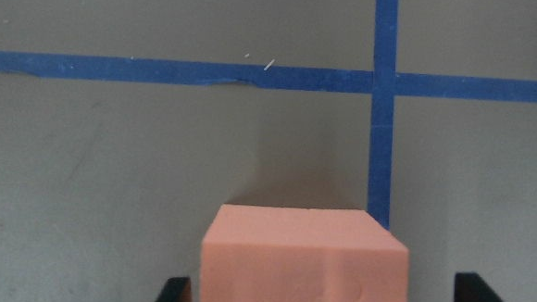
Query: The orange block at column 295, row 279 — depth? (Unit: cm) Answer in a sentence.
Result: From the viewpoint of this photo, the orange block at column 295, row 279 is 12.2 centimeters away.
Query: lateral offset of the orange block at column 295, row 279 from the end effector's fingertips. (Unit: cm) Answer in a sentence.
Result: The side offset from the fingertips to the orange block at column 295, row 279 works out to 0.9 centimeters left.
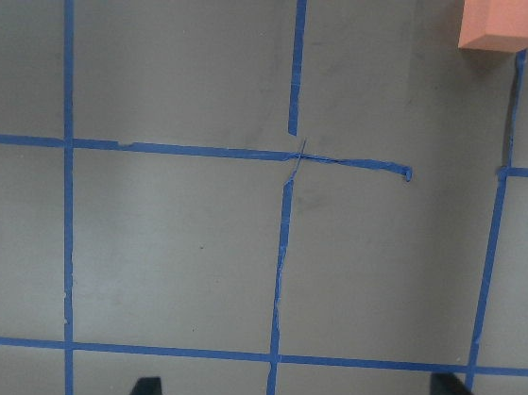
Query: The orange block at column 505, row 25 — depth? (Unit: cm) Answer in a sentence.
Result: From the viewpoint of this photo, the orange block at column 505, row 25 is 40.7 centimeters away.
Query: lateral offset of the orange block at column 505, row 25 from the end effector's fingertips. (Unit: cm) Answer in a sentence.
Result: The side offset from the fingertips to the orange block at column 505, row 25 works out to 21.4 centimeters right.
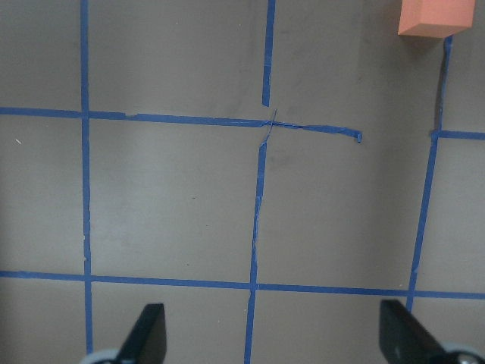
Query: The orange block at column 425, row 18 — depth? (Unit: cm) Answer in a sentence.
Result: From the viewpoint of this photo, the orange block at column 425, row 18 is 40.5 centimeters away.
Query: lateral offset of the orange block at column 425, row 18 from the end effector's fingertips. (Unit: cm) Answer in a sentence.
Result: The side offset from the fingertips to the orange block at column 425, row 18 works out to 19.6 centimeters right.
